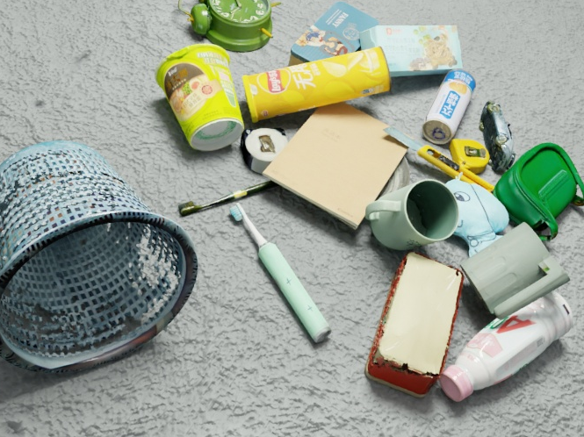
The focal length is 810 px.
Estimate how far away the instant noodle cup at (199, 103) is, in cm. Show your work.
Endpoints: (182, 48), (230, 144)
Physical span ≈ 15.3 cm
Span in pixels = √((230 − 182)² + (144 − 48)²) = 107 px
Depth = focal length × physical span / span in pixels = 810 × 15.3 / 107 = 115.8 cm
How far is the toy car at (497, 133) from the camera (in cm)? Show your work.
Endpoints: (486, 103), (507, 169)
Physical span ≈ 11.0 cm
Span in pixels = √((507 − 486)² + (169 − 103)²) = 69 px
Depth = focal length × physical span / span in pixels = 810 × 11.0 / 69 = 129.1 cm
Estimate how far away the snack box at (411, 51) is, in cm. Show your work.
Endpoints: (361, 48), (460, 48)
Physical span ≈ 16.1 cm
Span in pixels = 460 − 361 = 99 px
Depth = focal length × physical span / span in pixels = 810 × 16.1 / 99 = 131.7 cm
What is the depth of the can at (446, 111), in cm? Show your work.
Endpoints: (465, 71), (432, 143)
Physical span ≈ 12.6 cm
Span in pixels = √((465 − 432)² + (143 − 71)²) = 79 px
Depth = focal length × physical span / span in pixels = 810 × 12.6 / 79 = 129.2 cm
